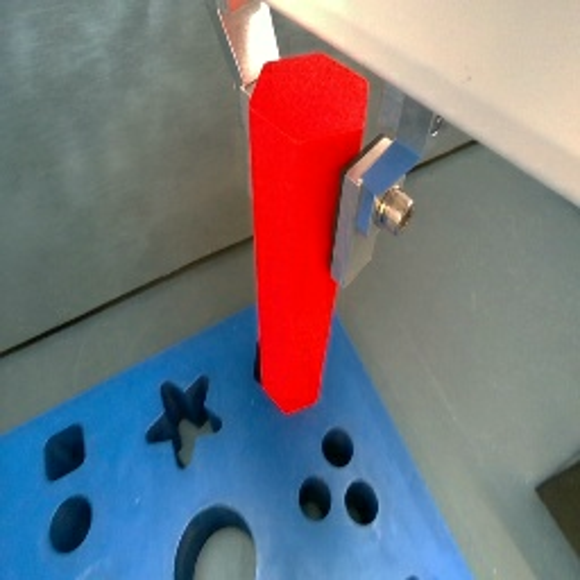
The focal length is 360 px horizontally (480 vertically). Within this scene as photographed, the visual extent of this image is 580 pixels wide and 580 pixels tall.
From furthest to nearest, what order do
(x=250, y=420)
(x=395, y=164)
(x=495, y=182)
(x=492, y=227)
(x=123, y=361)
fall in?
1. (x=495, y=182)
2. (x=492, y=227)
3. (x=123, y=361)
4. (x=250, y=420)
5. (x=395, y=164)

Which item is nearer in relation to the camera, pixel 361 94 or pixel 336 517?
pixel 361 94

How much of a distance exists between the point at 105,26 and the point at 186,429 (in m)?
0.252

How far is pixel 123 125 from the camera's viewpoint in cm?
30.1

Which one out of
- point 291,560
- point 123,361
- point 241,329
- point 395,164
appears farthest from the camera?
point 123,361

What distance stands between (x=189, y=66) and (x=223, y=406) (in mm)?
226

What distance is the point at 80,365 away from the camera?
0.292m

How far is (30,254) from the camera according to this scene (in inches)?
11.41

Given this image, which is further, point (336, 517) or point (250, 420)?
point (250, 420)

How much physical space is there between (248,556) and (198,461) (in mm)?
62

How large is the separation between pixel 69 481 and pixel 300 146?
0.199 metres

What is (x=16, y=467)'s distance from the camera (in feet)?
0.680

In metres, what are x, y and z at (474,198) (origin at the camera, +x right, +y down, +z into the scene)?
(0.210, -0.078, 0.387)

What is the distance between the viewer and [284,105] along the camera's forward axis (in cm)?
10.8

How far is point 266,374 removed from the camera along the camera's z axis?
0.656 ft

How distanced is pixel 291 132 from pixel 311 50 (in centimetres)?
28.2

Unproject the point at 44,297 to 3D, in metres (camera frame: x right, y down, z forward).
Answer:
(-0.201, 0.003, 0.296)

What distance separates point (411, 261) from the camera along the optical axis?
0.344 meters

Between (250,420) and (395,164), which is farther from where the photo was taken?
(250,420)

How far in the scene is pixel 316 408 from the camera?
224mm

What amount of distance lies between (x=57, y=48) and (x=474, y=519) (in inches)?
16.07

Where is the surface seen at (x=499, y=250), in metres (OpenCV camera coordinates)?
(0.216, -0.032, 0.352)

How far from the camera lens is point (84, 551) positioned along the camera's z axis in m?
0.188
